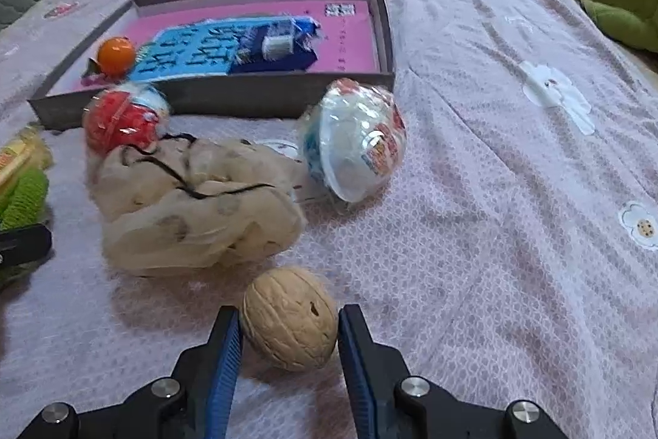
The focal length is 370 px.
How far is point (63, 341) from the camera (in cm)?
14.0
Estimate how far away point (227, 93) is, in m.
0.236
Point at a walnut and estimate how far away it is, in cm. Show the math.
Position in the image: (290, 326)
Endpoints: (288, 266), (288, 371)
Size in the image = 371 - 266 = 105 px
Physical size ≈ 3.3 cm
Distance = focal length * physical size / size in the image = 370 * 3.3 / 105 = 11.6 cm
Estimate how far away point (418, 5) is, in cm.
35.4
